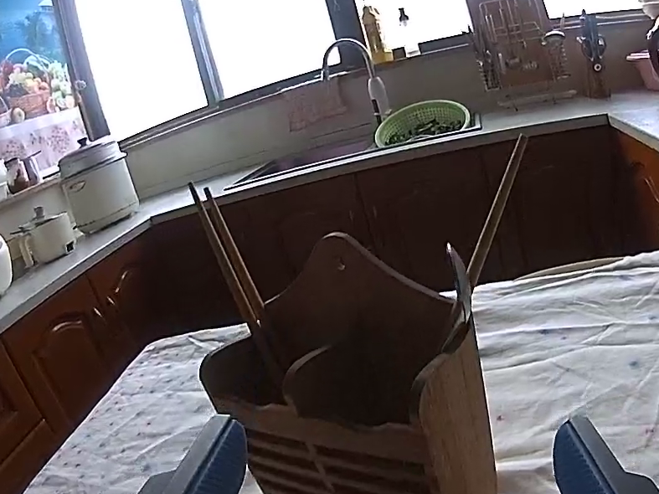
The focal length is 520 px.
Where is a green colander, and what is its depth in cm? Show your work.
Position in the image: (415, 120)
Edge pixels: (376, 130), (468, 109)
Size in pixels = √((468 - 376)² + (130 - 109)²) = 94 px
Real size ≈ 30.7 cm
Depth = focal length · real size / size in pixels = 520 · 30.7 / 94 = 169.8 cm
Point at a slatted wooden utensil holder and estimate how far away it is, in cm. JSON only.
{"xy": [373, 438], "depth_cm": 23.5}
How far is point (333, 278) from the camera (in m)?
0.29
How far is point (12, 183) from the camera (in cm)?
151.6
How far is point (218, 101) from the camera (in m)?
2.08
